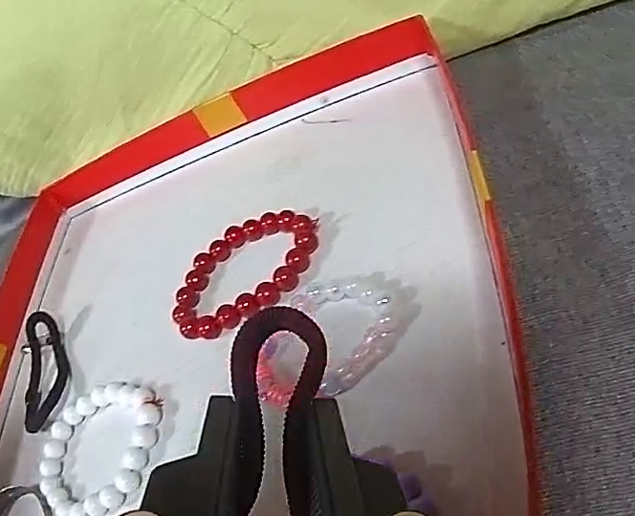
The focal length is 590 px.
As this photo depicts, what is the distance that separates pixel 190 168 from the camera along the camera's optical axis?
1.085 feet

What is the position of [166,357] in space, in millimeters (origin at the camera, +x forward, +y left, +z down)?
(243, 64, 43)

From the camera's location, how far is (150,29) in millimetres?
322

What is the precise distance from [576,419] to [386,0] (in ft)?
0.749

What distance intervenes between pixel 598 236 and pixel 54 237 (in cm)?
31.8

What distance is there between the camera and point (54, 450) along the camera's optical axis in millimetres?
234

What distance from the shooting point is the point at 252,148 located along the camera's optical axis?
31.3 cm

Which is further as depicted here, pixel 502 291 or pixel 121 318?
pixel 121 318

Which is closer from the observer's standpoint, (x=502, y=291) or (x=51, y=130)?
(x=502, y=291)

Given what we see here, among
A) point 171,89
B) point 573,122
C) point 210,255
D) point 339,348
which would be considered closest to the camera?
point 339,348

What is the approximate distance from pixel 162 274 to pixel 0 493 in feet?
0.456

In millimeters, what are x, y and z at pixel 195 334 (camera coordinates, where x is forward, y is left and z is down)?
(240, 50, 32)

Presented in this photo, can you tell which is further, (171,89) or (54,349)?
(171,89)

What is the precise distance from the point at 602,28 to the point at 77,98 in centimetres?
31.5

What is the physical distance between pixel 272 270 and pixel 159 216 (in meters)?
0.103

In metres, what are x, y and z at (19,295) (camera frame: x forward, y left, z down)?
(0.320, 0.178, 0.023)

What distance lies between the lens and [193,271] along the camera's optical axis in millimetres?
258

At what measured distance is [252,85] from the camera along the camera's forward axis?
1.004ft

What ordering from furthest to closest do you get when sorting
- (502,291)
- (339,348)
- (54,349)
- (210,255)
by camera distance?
(54,349)
(210,255)
(339,348)
(502,291)

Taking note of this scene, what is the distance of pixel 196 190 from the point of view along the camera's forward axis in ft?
1.027

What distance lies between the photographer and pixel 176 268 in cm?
28.0

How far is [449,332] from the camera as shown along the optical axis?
189 millimetres

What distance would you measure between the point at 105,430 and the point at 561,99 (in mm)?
246
